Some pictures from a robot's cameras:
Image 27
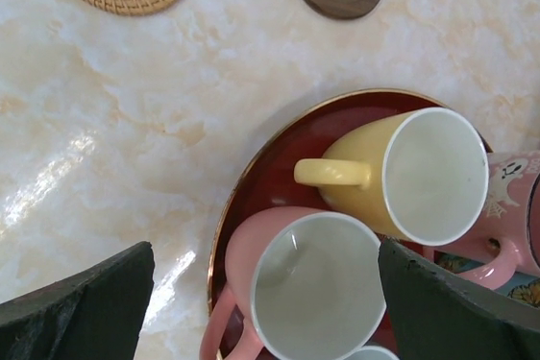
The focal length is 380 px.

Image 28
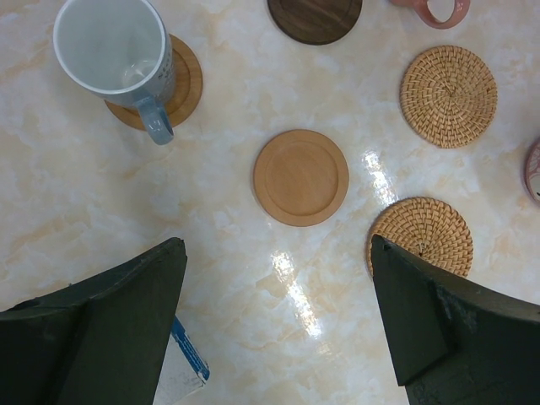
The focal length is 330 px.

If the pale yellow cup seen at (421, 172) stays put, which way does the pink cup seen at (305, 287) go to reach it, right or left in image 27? Right.
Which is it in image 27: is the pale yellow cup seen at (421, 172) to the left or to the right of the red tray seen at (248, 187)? Right.
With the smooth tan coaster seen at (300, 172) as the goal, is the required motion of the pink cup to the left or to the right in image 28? Left.
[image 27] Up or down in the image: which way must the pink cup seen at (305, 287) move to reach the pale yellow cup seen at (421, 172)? Up.
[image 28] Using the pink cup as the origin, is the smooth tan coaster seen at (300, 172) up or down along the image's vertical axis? Down.
